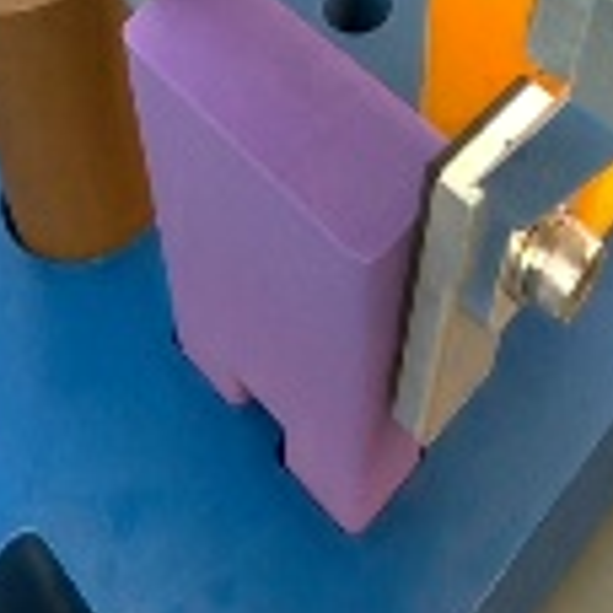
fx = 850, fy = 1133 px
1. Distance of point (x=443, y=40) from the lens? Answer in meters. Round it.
About 0.20 m from the camera.
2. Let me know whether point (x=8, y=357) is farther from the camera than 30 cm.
no
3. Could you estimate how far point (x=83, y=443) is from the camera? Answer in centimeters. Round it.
It's about 18 cm away.
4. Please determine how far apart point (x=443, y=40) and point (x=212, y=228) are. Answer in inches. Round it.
I'd say 3 in.
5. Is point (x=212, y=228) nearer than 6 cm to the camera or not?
no
